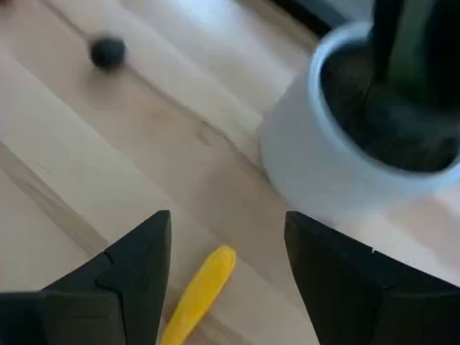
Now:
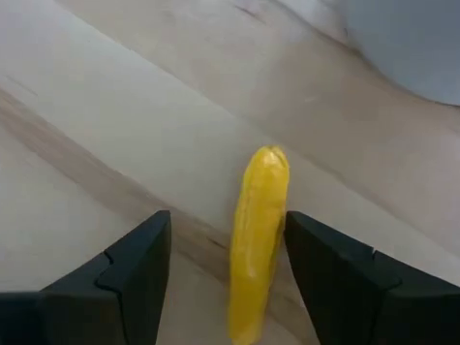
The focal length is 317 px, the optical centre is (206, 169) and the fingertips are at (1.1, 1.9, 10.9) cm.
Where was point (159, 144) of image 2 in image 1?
[131, 220]
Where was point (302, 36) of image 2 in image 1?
[232, 158]
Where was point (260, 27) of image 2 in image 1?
[206, 147]
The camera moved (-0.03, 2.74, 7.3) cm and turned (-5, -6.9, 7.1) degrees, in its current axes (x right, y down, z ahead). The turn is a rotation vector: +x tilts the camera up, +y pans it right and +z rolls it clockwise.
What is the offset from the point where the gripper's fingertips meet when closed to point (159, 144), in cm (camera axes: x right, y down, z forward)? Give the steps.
Match in image 1: (131, 220)
Lens distortion: small
With the camera's turn undone = (131, 220) rotated by (5, 6.9, -7.1) degrees = (176, 198)
Parallax in y = 198 - 144 = 54 px
Pixels from centre = 198 - 169 = 29 px
Depth = (focal length * move down - pixels from centre * move ahead) / parallax = (317 * 2.74 - 29 * 7.3) / 54 = (868.58 - 211.7) / 54 = 656.88 / 54 = 12.2 cm
Right of the camera = (x - centre x) * depth / focal length = (159 - 206) * 12.2 / 317 = -1.8 cm
Down from the camera = (y - centre y) * depth / focal length = (144 - 169) * 12.2 / 317 = -1.0 cm
Offset = (right, down, depth) - fingertips = (-1.8, -1.0, 12.2) - (1.1, 1.9, 10.9) = (-2.9, -2.9, 1.3) cm
Between the fingers? no
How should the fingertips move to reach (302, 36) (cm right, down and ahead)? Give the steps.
Match in image 1: (232, 158)
Lens distortion: small
With the camera's turn undone = (232, 158) rotated by (5, 6.9, -7.1) degrees = (268, 124)
Parallax in y = 124 - 36 = 88 px
Pixels from centre = 124 - 169 = -45 px
Depth = (focal length * move down - pixels from centre * move ahead) / parallax = (317 * 2.74 - (-45) * 7.3) / 88 = (868.58 - (-328.5)) / 88 = 1197.08 / 88 = 13.6 cm
Right of the camera = (x - centre x) * depth / focal length = (302 - 206) * 13.6 / 317 = 4.1 cm
Down from the camera = (y - centre y) * depth / focal length = (36 - 169) * 13.6 / 317 = -5.7 cm
Offset = (right, down, depth) - fingertips = (4.1, -5.7, 13.6) - (1.1, 1.9, 10.9) = (3.0, -7.6, 2.7) cm
Between the fingers? no
